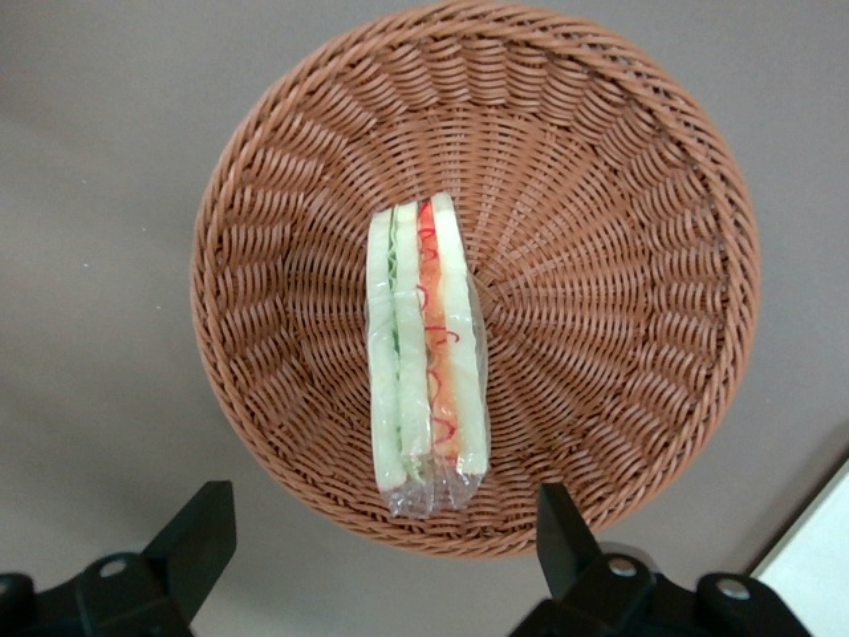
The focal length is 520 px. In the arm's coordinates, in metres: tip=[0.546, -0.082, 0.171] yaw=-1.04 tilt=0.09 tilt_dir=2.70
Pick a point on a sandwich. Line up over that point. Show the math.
Sandwich: at (427, 356)
Where the gripper would land: (408, 421)
Offset right in the image ~ 0.006 m
Offset up in the image ~ 0.023 m
Image right, in the arm's axes = (cos(yaw), sin(yaw)) = (cos(-1.04), sin(-1.04)) = (0.506, -0.862)
Image up, in the arm's axes = (-sin(yaw), cos(yaw)) = (0.862, 0.506)
Move = offset right * image right + offset up * image up = 0.006 * (0.506, -0.862) + 0.023 * (0.862, 0.506) = (0.023, 0.006) m
New position = tip + move = (0.546, -0.082) + (0.023, 0.006) = (0.569, -0.076) m
Length of the move = sqrt(0.023**2 + 0.006**2) = 0.024 m
Lined up to begin with (within 0.02 m)? 0.024 >= 0.02, so no
